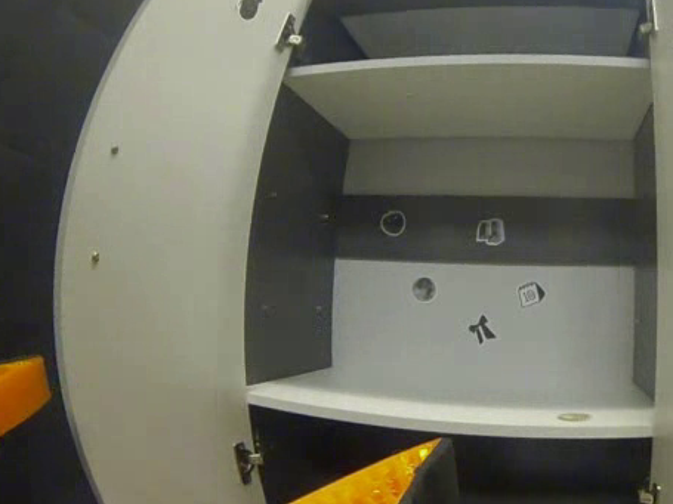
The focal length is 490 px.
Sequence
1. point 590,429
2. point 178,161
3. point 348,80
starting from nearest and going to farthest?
point 590,429
point 178,161
point 348,80

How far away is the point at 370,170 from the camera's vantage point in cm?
78.9

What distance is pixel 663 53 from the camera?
329 mm

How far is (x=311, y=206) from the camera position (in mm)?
710

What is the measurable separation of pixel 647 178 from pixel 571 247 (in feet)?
0.59

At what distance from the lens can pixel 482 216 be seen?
698 mm

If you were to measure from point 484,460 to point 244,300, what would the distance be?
41.9 cm

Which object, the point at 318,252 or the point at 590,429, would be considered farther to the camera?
the point at 318,252

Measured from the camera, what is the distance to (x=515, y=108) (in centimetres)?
58.4

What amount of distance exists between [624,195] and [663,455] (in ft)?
1.54

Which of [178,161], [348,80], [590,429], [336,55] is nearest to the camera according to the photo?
[590,429]

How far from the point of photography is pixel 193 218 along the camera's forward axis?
0.47 m

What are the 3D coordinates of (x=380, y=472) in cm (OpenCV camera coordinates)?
(0.6, 7.2, 12.7)

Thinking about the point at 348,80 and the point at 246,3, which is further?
the point at 348,80

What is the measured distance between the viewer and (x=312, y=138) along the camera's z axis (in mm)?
693

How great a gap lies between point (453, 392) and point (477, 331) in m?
0.11

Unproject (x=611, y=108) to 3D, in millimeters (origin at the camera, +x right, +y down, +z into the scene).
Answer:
(348, -224, 522)

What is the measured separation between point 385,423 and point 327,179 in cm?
44.2

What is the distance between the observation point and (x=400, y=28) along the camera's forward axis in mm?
667

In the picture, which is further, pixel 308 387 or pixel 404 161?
pixel 404 161

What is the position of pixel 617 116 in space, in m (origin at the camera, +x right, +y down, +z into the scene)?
(0.368, -0.220, 0.537)

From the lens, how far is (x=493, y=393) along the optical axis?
660 mm

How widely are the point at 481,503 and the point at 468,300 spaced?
341mm
